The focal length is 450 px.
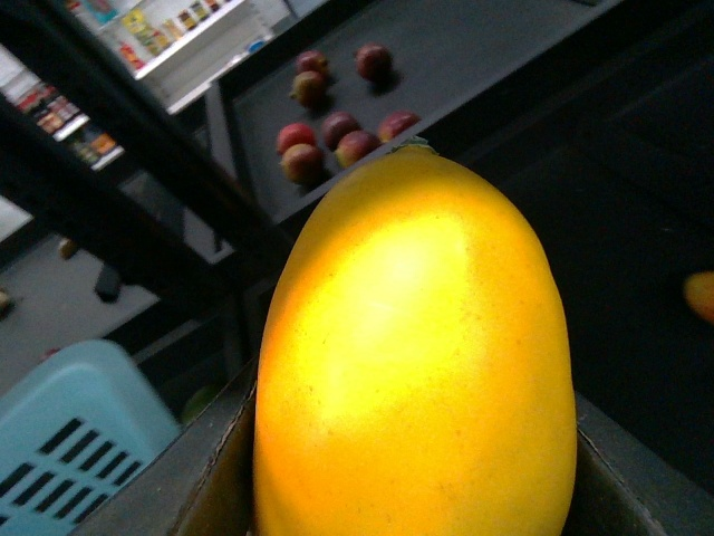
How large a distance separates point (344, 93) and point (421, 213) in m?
1.040

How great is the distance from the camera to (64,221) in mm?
577

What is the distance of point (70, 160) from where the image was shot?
1.877 ft

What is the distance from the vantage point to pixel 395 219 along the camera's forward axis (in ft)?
0.224

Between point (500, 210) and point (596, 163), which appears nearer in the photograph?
point (500, 210)

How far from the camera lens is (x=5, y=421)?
0.228 m

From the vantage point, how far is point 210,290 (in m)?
0.751

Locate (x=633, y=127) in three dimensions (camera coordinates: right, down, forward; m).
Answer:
(0.387, -0.205, 0.619)

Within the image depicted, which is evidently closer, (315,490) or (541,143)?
(315,490)

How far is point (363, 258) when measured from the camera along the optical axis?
67 mm

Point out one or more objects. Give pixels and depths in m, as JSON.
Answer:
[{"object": "mango", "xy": [413, 335], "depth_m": 0.062}]

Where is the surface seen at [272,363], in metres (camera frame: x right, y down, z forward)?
(-0.014, 0.014, 0.071)

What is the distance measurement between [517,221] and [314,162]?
31.98 inches

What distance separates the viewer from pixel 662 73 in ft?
2.068

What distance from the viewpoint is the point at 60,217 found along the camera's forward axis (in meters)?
0.570

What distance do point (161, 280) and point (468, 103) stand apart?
55.1 centimetres

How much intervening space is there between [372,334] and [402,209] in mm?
20

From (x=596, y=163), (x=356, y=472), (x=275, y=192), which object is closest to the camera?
(x=356, y=472)
